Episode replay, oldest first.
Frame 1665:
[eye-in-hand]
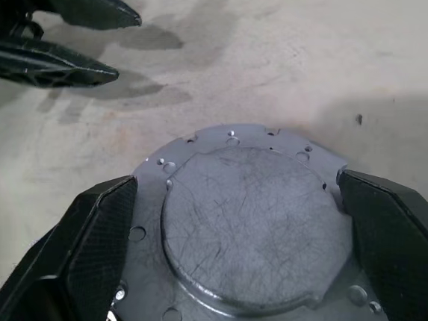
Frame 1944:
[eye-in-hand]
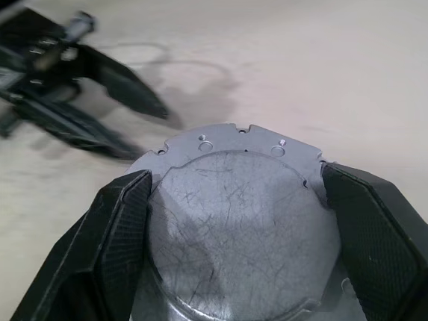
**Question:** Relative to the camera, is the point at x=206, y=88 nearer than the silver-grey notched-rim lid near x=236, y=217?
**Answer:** No

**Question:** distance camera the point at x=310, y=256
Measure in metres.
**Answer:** 0.085

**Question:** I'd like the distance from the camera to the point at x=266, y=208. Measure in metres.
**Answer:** 0.095

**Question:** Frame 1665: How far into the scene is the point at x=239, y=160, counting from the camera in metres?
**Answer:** 0.107

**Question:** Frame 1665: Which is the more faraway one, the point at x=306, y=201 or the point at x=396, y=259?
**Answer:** point at x=306, y=201

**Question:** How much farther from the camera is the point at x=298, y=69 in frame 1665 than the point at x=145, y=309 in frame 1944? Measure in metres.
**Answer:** 0.089

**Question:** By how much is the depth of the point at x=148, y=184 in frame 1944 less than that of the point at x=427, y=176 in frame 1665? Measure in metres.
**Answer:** 0.025

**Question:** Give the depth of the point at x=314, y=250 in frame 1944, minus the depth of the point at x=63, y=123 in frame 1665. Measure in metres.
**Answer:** -0.100

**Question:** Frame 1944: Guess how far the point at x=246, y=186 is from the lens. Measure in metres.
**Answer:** 0.101

